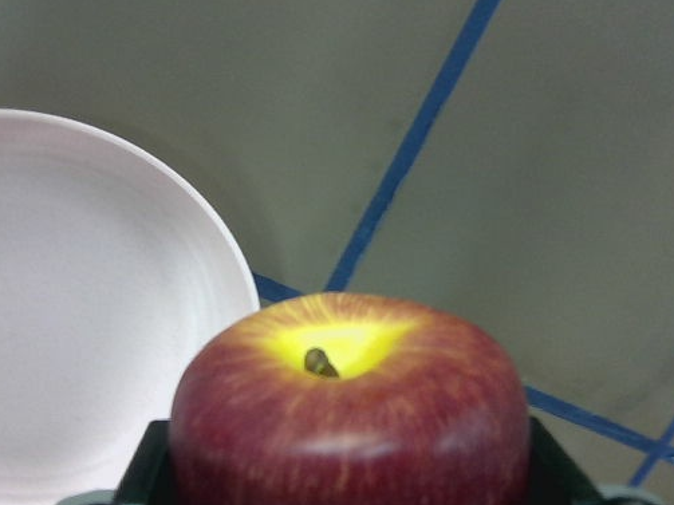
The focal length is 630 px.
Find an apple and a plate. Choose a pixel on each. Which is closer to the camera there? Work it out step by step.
Apple: at (349, 427), depth ≈ 10.6 cm
Plate: at (46, 273), depth ≈ 26.8 cm
Comparison: 10.6 < 26.8
Closer to the camera: apple
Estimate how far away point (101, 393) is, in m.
0.288
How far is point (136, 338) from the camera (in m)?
0.284
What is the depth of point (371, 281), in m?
0.304
